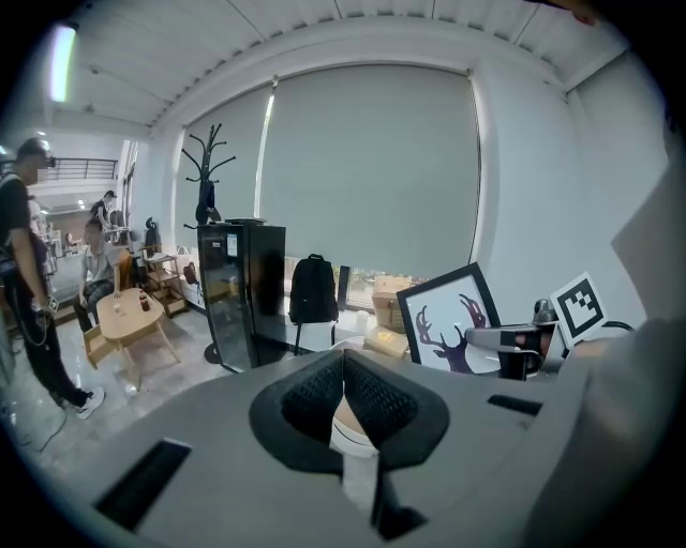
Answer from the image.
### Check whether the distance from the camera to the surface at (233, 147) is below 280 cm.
Yes.

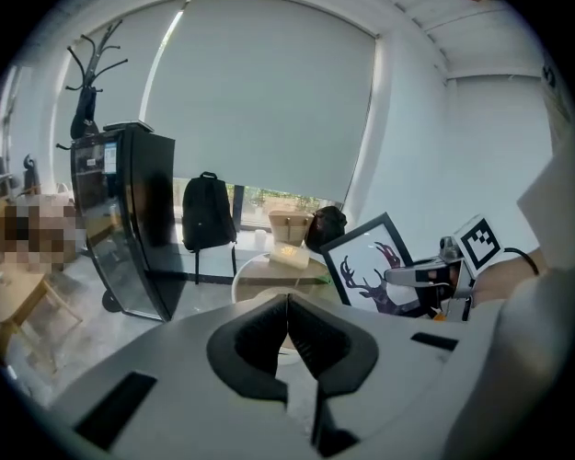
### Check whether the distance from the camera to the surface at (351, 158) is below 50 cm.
No.

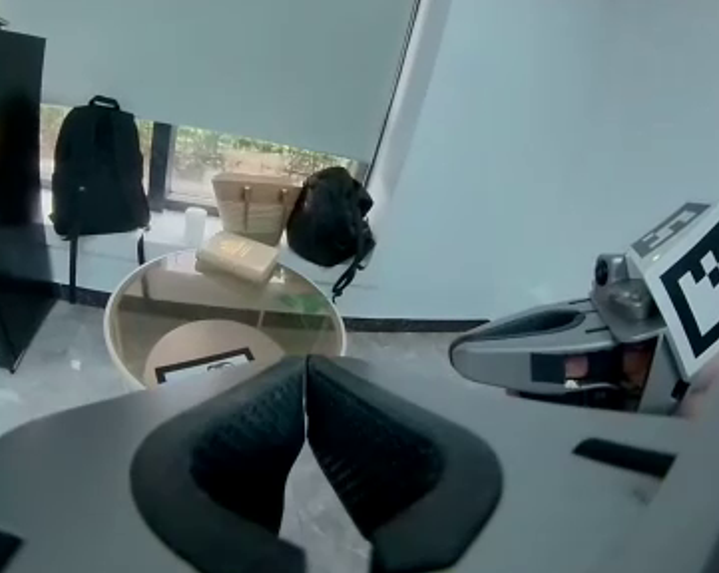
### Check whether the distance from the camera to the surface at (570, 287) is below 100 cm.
No.

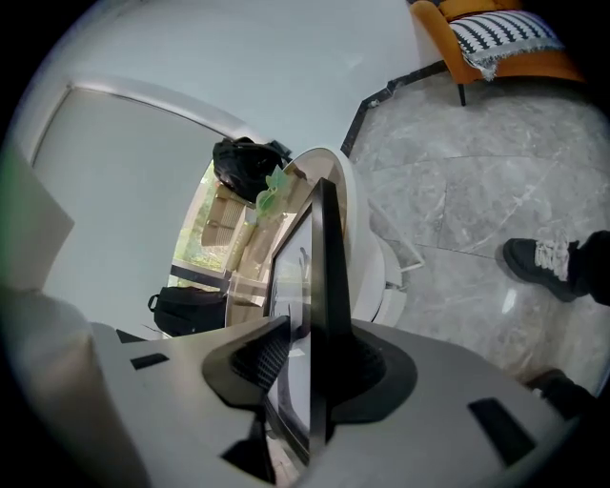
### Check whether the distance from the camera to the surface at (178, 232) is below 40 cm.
No.

